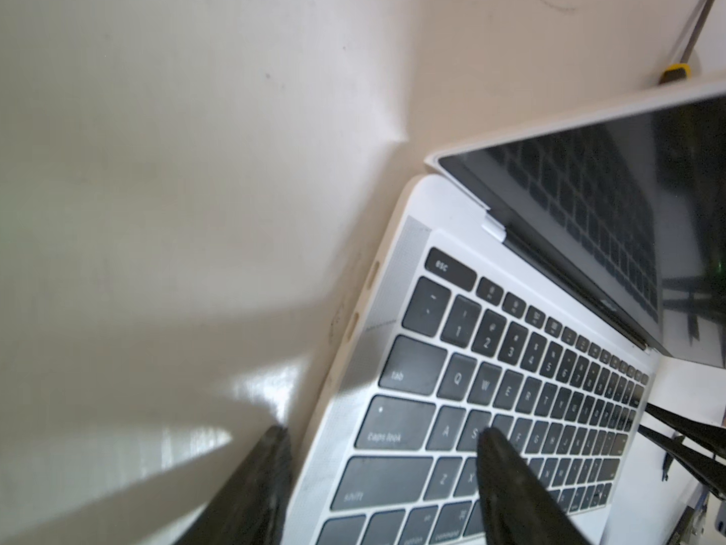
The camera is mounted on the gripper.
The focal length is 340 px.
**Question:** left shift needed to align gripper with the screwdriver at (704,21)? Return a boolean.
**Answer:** False

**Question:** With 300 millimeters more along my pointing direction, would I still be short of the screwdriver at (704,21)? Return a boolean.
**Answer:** False

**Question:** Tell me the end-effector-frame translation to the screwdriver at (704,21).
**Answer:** 223 millimeters right, 117 millimeters up and 216 millimeters forward

